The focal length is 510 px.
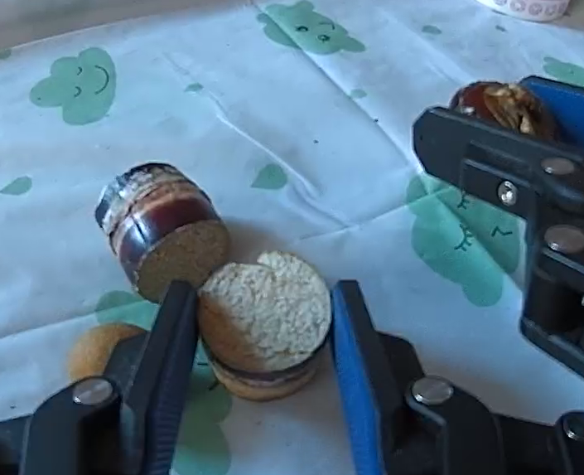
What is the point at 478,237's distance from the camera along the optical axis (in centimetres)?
17.2

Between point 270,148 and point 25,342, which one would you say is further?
point 270,148

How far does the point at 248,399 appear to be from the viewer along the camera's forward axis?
0.446 feet

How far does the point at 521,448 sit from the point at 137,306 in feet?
0.38

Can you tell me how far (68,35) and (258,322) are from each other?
22.3 centimetres

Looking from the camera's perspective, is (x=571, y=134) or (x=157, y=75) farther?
(x=157, y=75)

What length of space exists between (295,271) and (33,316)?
0.09 metres

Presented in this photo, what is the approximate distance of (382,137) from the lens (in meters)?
0.20

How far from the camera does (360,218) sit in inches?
7.01

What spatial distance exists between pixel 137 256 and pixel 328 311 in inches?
2.18

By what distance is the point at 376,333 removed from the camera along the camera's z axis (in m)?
0.10

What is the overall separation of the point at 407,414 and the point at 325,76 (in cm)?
18.2

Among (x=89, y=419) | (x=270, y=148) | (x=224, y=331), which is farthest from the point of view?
(x=270, y=148)

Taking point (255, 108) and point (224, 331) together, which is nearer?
point (224, 331)

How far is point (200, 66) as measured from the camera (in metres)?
0.23

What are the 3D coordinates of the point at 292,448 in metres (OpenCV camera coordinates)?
(0.001, 0.057, 0.129)

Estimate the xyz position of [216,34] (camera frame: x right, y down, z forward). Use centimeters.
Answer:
(-4.0, -10.8, 25.2)

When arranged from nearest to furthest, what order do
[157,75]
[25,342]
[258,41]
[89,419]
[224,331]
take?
1. [89,419]
2. [224,331]
3. [25,342]
4. [157,75]
5. [258,41]

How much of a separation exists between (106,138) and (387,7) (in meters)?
0.19

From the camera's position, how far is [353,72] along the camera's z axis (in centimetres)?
23.3

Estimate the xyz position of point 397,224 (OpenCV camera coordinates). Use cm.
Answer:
(3.7, -0.4, 17.7)

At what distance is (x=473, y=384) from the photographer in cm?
14.1

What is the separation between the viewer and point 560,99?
132mm
